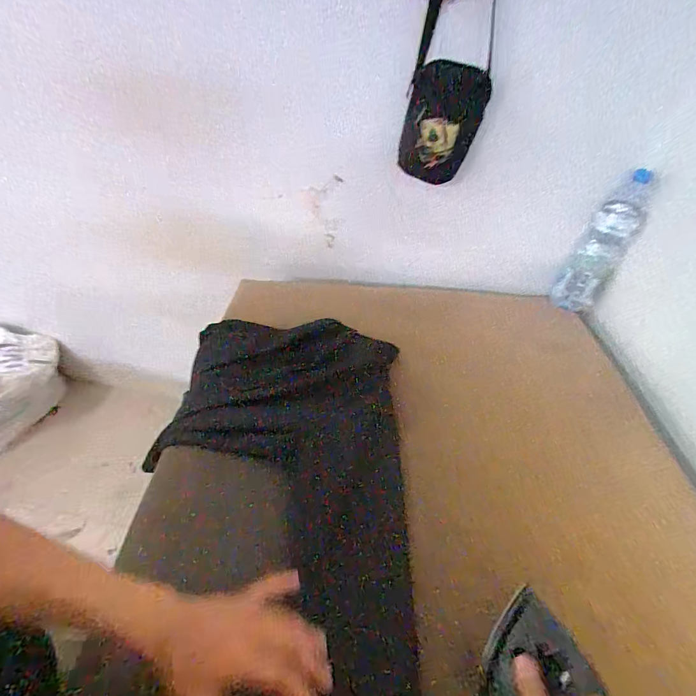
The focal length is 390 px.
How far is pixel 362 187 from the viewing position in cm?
92.7

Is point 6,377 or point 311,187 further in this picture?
point 6,377

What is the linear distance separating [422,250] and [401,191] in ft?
0.594

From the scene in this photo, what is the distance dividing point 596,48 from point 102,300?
1725 mm

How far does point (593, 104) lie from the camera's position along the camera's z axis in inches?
29.96

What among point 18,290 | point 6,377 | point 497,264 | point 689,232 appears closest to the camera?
point 689,232

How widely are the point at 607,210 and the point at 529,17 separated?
0.401 m

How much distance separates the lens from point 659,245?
80.8cm

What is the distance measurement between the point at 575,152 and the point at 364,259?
0.540 meters

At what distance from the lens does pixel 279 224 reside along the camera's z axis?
3.269 feet

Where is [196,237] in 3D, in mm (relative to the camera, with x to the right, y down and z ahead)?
(-440, -321, 1120)

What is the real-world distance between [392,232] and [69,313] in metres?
1.448

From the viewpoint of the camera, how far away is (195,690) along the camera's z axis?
1.152 feet

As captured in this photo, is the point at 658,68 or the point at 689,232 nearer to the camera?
the point at 658,68

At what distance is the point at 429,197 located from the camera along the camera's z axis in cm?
90.5

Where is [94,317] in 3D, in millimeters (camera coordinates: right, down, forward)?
(-1064, -127, 1619)

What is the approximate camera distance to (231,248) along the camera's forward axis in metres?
1.097

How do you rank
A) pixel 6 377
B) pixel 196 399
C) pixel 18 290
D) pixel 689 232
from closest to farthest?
pixel 196 399 → pixel 689 232 → pixel 6 377 → pixel 18 290

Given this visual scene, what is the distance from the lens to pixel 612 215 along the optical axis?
2.698 feet

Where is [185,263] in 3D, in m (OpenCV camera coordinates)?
(-0.529, -0.276, 1.258)

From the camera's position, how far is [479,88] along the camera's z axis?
0.739 m

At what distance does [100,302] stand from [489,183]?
59.98 inches
